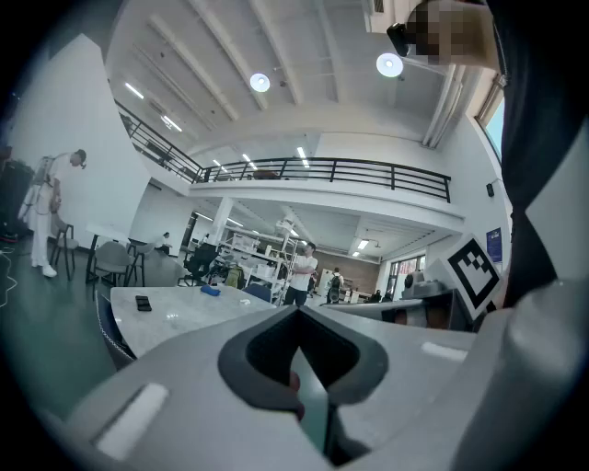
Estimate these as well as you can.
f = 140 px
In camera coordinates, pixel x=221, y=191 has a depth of 346 cm.
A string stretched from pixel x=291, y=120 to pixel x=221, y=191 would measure 294 cm.
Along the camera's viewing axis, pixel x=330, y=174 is 280 cm out.
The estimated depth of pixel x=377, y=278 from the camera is 596 cm.
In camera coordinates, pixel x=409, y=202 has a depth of 194 cm.
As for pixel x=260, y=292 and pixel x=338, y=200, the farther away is pixel x=338, y=200.
